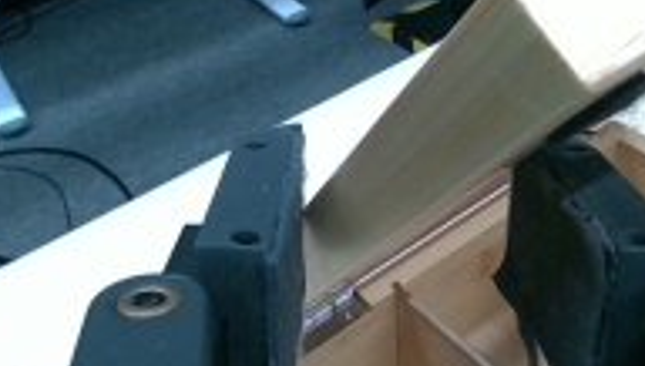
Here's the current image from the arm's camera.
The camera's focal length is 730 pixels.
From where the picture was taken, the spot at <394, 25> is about 178.3 cm away.
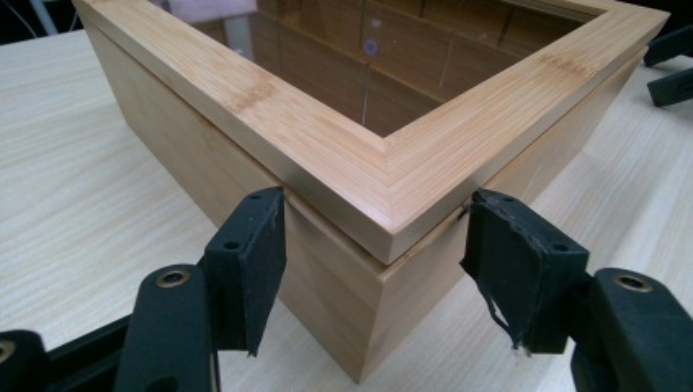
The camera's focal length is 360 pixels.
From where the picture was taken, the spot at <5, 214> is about 18.5 cm away.
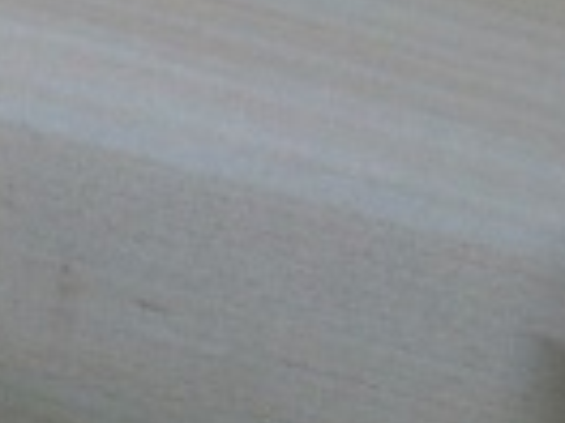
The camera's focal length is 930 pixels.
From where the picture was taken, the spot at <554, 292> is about 11.1 cm away.
